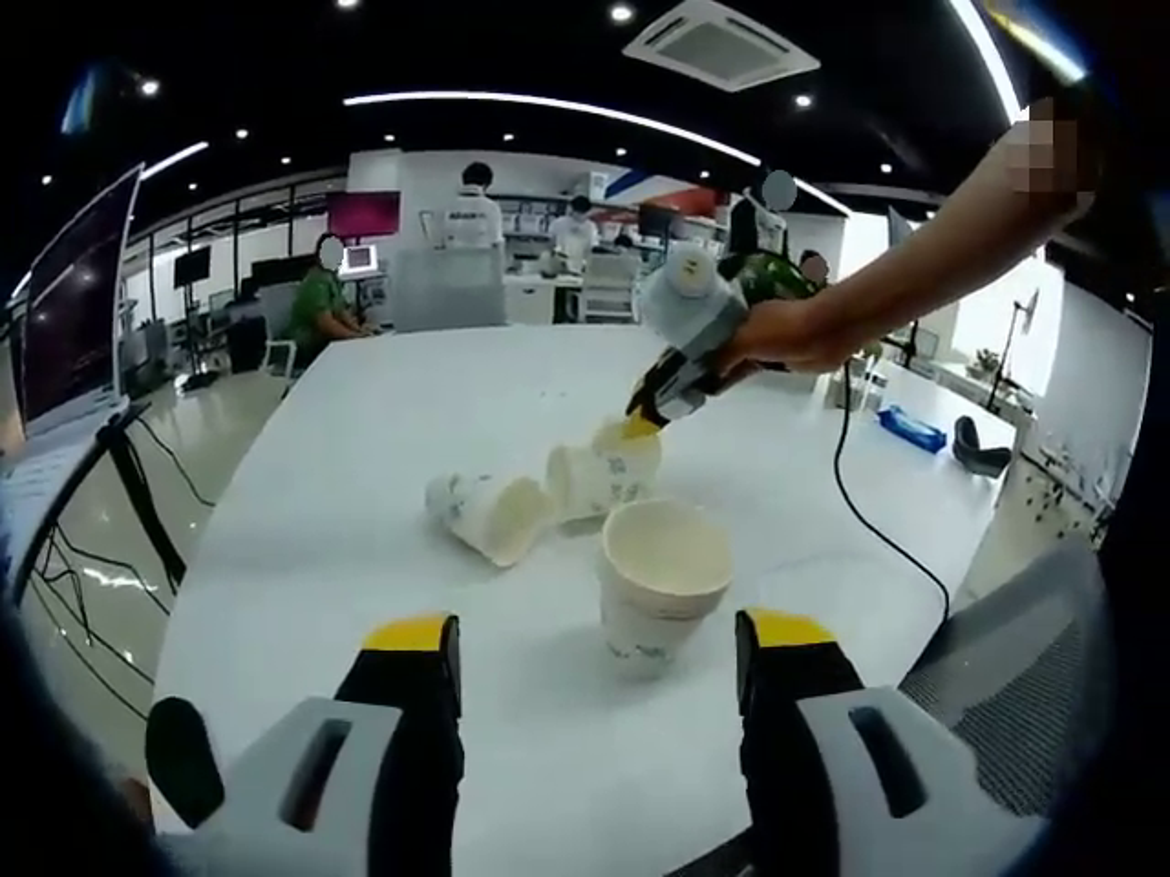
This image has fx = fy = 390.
longest side of the paper cup at <498, 516> (cm):
9
the paper cup at <498, 516> depth (cm):
28
